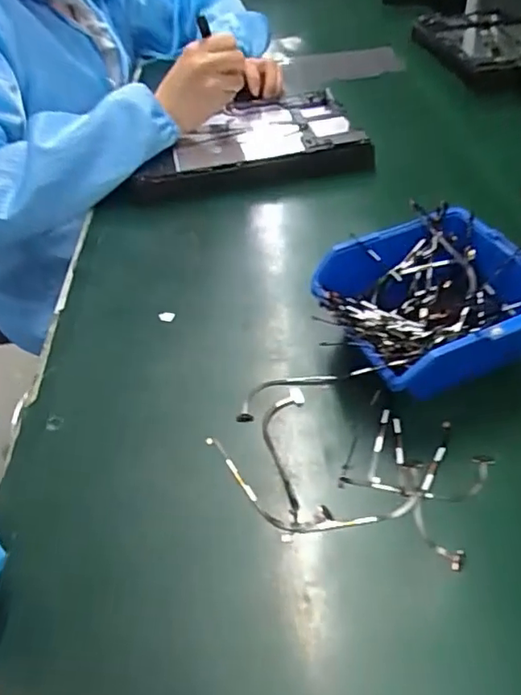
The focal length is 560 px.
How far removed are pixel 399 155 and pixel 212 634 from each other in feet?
1.662

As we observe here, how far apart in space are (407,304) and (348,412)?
0.290ft

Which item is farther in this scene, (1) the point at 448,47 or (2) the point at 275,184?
(1) the point at 448,47

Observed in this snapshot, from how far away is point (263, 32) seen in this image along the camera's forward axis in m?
0.813

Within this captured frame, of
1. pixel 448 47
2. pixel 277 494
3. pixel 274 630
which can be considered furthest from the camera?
pixel 448 47

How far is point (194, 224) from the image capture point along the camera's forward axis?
1.742 ft

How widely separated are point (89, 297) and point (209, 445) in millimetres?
191

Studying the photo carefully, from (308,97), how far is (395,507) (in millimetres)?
510

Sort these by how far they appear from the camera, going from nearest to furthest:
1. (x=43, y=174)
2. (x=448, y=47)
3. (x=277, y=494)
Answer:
(x=277, y=494) → (x=43, y=174) → (x=448, y=47)

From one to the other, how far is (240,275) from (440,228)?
6.52 inches

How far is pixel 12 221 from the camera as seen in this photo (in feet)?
1.723

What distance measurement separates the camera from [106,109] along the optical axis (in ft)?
1.769

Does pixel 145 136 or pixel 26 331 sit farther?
pixel 26 331

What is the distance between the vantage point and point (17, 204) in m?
0.521

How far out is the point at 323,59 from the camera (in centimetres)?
84.5

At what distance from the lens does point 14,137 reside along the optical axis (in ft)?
1.863

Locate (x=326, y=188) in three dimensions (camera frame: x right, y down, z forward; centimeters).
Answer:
(6.8, -16.4, 56.8)

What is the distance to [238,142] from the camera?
0.596m

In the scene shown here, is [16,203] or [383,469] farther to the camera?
[16,203]

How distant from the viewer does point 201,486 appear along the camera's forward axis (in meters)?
0.328

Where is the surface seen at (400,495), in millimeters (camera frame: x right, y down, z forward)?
(77, 81, 311)

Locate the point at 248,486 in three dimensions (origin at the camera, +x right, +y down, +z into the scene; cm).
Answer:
(-0.7, 7.8, 32.1)

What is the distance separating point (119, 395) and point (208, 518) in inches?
4.44
